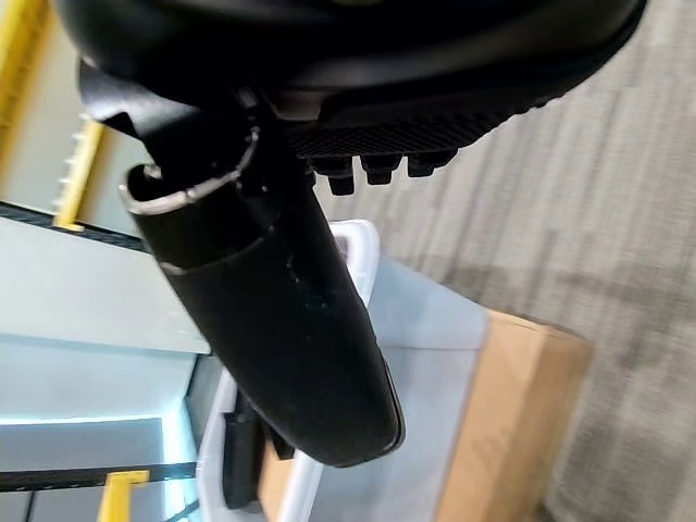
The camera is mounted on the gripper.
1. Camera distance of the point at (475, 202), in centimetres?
Its depth is about 88.3 centimetres.
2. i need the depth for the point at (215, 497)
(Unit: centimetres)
Close to 64.0 centimetres.
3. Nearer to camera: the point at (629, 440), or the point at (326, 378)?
That's the point at (326, 378).
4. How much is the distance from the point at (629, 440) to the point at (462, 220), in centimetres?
Roughly 58.5 centimetres.
